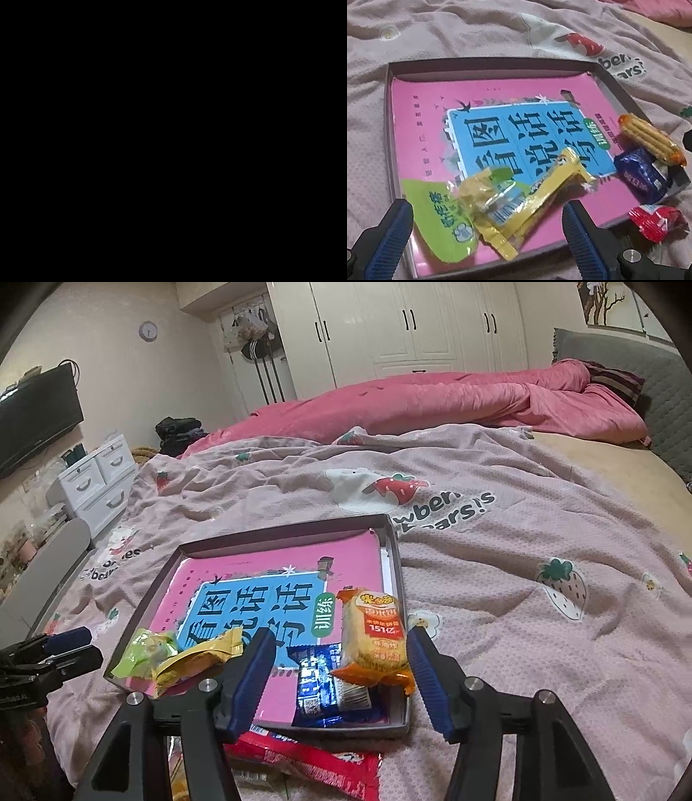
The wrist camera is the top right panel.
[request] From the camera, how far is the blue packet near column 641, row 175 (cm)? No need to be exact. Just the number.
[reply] 25
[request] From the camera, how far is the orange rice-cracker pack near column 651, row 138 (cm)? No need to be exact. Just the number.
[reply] 27
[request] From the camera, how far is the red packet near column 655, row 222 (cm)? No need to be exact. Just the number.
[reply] 19
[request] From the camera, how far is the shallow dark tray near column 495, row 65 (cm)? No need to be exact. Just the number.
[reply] 32
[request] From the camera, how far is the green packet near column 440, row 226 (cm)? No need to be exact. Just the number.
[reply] 17
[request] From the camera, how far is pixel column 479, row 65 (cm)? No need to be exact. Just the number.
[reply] 31
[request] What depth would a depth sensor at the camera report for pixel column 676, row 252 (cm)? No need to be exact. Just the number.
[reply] 22
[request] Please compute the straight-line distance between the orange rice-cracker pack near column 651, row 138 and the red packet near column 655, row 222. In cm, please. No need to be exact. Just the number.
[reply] 12
